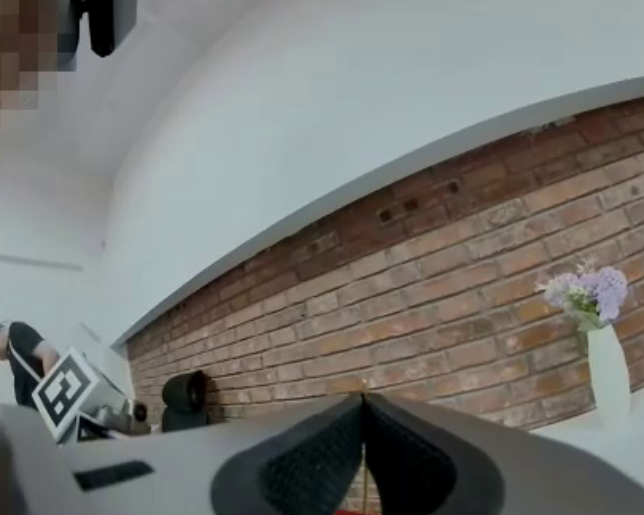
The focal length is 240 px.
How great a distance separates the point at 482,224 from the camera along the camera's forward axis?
50.5cm

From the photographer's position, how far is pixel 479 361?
0.45m

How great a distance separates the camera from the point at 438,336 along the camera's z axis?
0.52 metres

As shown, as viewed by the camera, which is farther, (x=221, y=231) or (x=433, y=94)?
(x=221, y=231)

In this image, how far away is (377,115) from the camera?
55.3 cm

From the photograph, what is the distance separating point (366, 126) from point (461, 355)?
61.3 cm

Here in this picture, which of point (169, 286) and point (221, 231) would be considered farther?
point (169, 286)

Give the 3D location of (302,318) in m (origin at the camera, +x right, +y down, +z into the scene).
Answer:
(-0.063, 0.194, 0.754)

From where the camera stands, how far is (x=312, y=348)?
2.349 feet

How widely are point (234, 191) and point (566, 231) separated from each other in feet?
3.19

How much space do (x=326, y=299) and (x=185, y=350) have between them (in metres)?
0.92

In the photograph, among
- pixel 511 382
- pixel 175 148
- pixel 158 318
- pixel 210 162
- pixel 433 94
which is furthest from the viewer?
pixel 158 318

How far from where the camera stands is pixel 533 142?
45.2cm

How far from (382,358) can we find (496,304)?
1.057ft

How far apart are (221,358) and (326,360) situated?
0.54 m

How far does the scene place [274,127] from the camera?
762mm

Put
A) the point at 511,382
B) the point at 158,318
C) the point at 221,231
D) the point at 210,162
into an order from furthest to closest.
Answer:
the point at 158,318
the point at 210,162
the point at 221,231
the point at 511,382

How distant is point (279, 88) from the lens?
0.81 meters

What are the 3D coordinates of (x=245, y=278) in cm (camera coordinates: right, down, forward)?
(-29.9, 8.1, 93.6)

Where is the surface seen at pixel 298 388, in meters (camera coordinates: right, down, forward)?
(-0.088, 0.425, 0.723)

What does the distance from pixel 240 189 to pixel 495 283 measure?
80.0 centimetres

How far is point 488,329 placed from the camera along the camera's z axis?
1.489 ft

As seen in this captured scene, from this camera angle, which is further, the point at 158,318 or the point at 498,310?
the point at 158,318
